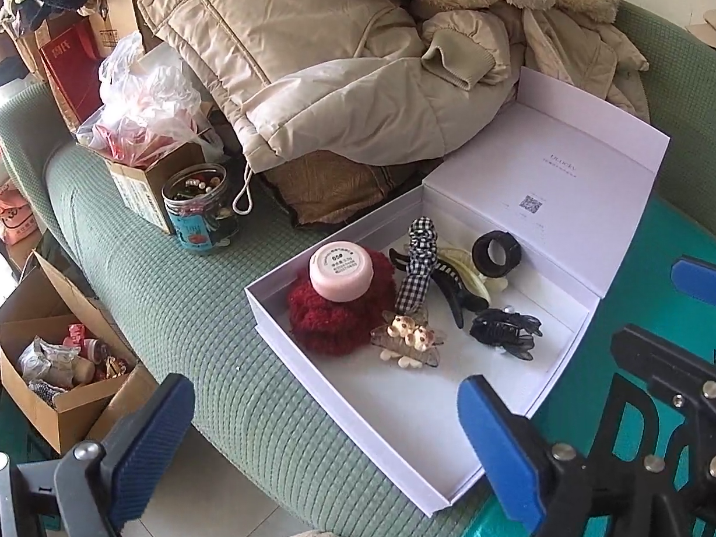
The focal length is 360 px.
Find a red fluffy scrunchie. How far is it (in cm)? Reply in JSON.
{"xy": [324, 327], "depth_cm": 27.7}
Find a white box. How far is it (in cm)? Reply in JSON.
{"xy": [564, 155], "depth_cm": 34.2}
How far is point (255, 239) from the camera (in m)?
0.413
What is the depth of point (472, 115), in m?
0.355
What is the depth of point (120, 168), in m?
0.395
